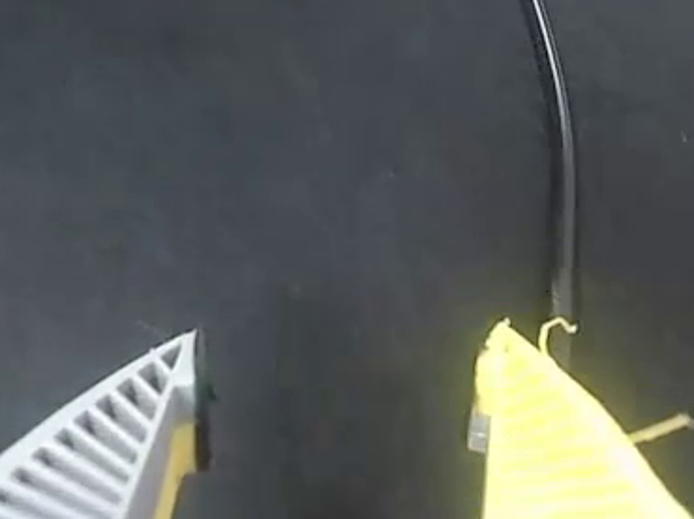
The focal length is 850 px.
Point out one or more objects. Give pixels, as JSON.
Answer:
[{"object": "long black cable", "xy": [554, 117]}]

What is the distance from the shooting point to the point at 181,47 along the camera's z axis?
19.6 centimetres

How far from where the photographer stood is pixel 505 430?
10.8 centimetres

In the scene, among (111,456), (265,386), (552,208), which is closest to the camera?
(111,456)

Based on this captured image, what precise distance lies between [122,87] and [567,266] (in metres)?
0.10

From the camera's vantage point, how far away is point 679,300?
0.591 feet

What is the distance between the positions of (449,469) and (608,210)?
67 millimetres

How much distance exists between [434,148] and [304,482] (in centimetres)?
7.7

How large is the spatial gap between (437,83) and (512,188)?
0.03 m

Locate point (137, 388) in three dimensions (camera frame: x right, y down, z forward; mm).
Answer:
(-27, 17, 112)

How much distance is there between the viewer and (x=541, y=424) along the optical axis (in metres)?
0.11

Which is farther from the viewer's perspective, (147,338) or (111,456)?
(147,338)

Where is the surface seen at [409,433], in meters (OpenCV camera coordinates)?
(0.012, 0.032, 0.164)

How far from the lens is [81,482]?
0.313 feet

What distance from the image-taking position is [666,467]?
0.17 meters

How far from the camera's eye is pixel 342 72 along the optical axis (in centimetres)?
19.6

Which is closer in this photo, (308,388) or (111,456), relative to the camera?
(111,456)

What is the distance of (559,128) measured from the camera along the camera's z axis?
19.5 cm
